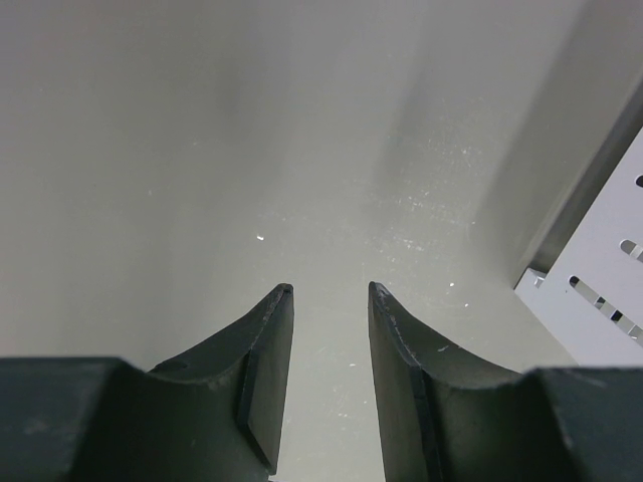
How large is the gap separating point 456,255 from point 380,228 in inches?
2.16

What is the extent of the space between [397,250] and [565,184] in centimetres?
10.9

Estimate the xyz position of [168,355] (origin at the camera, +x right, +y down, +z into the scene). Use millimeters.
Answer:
(-112, 81, 277)

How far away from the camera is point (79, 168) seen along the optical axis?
0.218 metres

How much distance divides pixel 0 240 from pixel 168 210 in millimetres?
104

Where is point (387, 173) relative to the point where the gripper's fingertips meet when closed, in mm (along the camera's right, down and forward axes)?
(34, -59, 79)

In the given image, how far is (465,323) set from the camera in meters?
0.278

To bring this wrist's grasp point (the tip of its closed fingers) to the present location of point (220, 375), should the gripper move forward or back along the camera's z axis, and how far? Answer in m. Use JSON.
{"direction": "back", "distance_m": 0.085}

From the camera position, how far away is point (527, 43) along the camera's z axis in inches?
7.95

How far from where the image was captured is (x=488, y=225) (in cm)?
24.6

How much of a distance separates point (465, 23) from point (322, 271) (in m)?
0.160

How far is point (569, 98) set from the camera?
0.215 meters

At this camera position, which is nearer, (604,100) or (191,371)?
(191,371)

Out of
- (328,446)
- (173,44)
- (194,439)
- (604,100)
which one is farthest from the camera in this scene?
(328,446)

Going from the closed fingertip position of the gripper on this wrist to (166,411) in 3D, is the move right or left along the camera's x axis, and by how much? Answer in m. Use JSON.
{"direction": "left", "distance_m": 0.019}

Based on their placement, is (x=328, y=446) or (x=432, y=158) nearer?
(x=432, y=158)

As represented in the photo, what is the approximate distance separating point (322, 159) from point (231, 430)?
7.04 inches

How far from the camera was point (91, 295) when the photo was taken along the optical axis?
25.3cm

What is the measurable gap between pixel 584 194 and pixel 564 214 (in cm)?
1.6

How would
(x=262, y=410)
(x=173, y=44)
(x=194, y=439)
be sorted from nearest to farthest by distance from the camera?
(x=194, y=439) < (x=262, y=410) < (x=173, y=44)

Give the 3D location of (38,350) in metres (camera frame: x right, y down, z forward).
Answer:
(-0.200, 0.076, 0.270)

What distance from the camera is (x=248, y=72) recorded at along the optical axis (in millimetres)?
202

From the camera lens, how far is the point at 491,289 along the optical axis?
0.266 metres

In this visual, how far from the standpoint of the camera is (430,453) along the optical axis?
6.1 centimetres

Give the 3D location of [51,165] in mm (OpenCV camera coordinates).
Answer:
(-153, -43, 216)

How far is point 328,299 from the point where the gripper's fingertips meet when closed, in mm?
116

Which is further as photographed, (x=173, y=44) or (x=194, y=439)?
(x=173, y=44)
